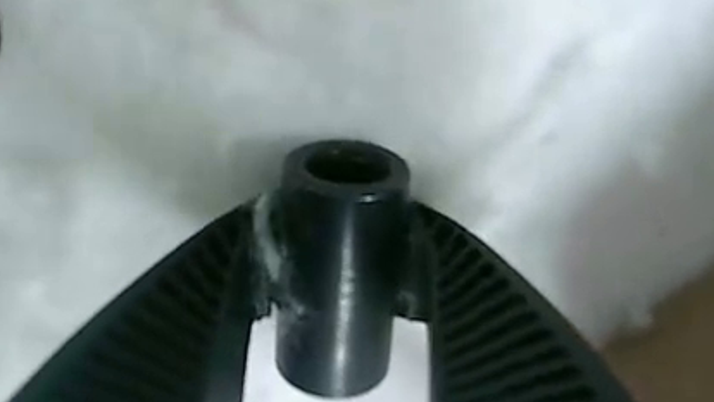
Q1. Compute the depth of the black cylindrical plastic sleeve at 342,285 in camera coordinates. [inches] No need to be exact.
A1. approximately 5 inches

